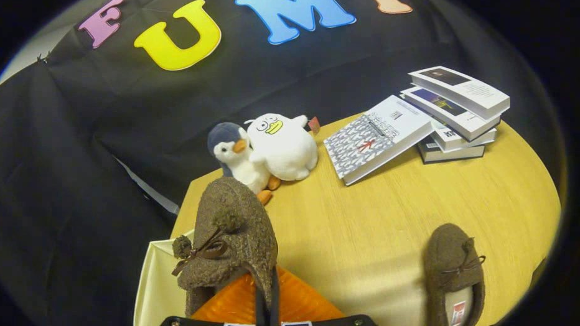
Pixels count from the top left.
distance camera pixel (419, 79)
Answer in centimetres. 43.2 centimetres
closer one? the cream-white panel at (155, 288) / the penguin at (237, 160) the cream-white panel
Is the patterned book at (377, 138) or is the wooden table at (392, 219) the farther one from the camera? the patterned book
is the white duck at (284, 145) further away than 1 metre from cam no
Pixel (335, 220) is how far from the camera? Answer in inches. 15.3 inches
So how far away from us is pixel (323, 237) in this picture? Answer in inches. 14.5 inches
